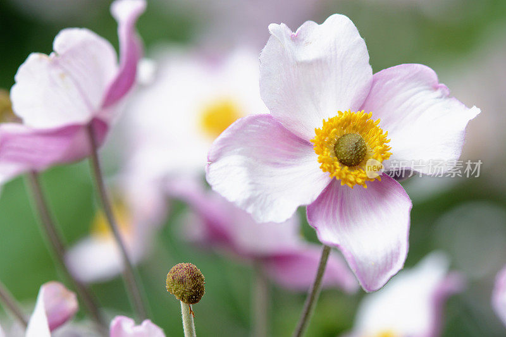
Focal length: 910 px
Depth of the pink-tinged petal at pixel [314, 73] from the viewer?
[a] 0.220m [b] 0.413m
[a] 0.220m
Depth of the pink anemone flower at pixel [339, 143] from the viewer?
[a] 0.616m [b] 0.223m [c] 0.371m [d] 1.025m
[b] 0.223m
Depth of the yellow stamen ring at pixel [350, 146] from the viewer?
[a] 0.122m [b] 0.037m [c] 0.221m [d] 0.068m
[c] 0.221m
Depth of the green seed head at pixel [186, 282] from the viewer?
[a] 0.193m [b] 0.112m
[a] 0.193m
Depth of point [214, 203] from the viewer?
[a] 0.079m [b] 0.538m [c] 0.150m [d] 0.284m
[d] 0.284m
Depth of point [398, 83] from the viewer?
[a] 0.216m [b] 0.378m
[a] 0.216m
